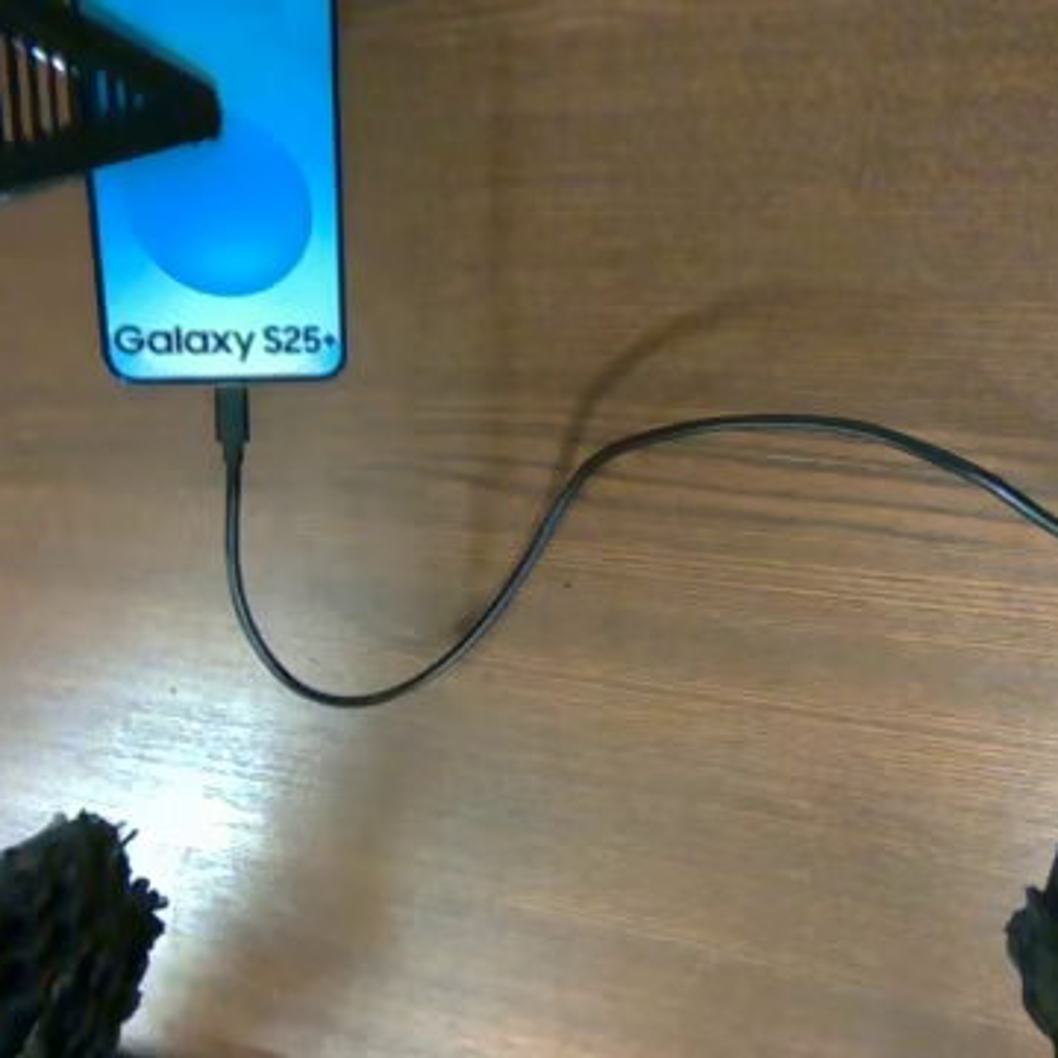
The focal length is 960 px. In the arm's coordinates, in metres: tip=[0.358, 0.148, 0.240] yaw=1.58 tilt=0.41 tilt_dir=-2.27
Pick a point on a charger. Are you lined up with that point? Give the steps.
Charger: pixel (897, 442)
Going straight down, the gripper lands at: (827, 517)
Error right in the picture ≈ 0.022 m
Error up in the picture ≈ 0.027 m
Picture right, in the arm's axes = (cos(yaw), sin(yaw)) = (cos(1.58), sin(1.58)) = (-0.009, 1.000)
Picture up, in the arm's axes = (-sin(yaw), cos(yaw)) = (-1.000, -0.009)
Move = error right × picture right + error up × picture up = 0.022 × (-0.009, 1.000) + 0.027 × (-1.000, -0.009) = (-0.027, 0.022) m
New position = tip + move = (0.358, 0.148) + (-0.027, 0.022) = (0.331, 0.170) m
Length of the move = √((-0.027)² + 0.022²) = 0.035 m
Lined up (within 0.02 m)? 0.035 ≥ 0.02, so no
